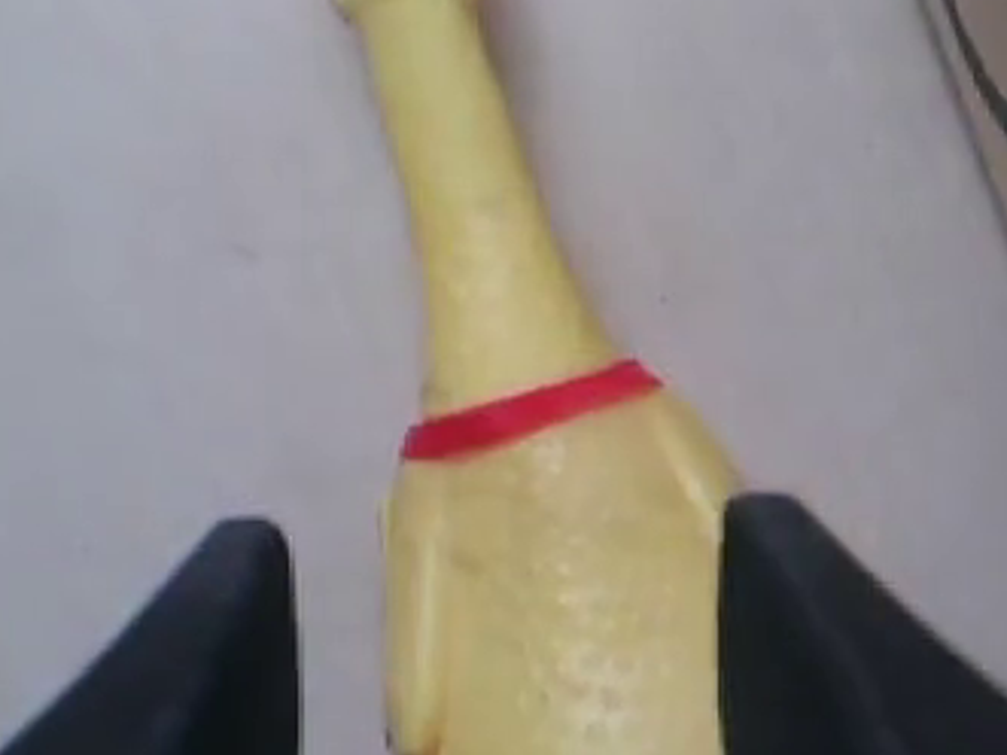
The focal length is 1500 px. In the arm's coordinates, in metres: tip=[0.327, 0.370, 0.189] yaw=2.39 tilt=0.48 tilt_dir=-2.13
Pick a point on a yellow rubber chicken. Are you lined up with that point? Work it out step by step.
Yellow rubber chicken: pixel (561, 485)
Going straight down, the gripper lands at: (558, 508)
Offset right in the image ≈ 0.001 m
Offset up in the image ≈ 0.004 m
Image right, in the arm's axes = (cos(yaw), sin(yaw)) = (cos(2.39), sin(2.39)) = (-0.731, 0.683)
Image up, in the arm's axes = (-sin(yaw), cos(yaw)) = (-0.683, -0.731)
Move = offset right · image right + offset up · image up = 0.001 · (-0.731, 0.683) + 0.004 · (-0.683, -0.731) = (-0.003, -0.002) m
New position = tip + move = (0.327, 0.370) + (-0.003, -0.002) = (0.324, 0.368) m
Length of the move = √((-0.003)² + (-0.002)²) = 0.004 m
Lined up (within 0.02 m)? 0.004 < 0.02, so yes
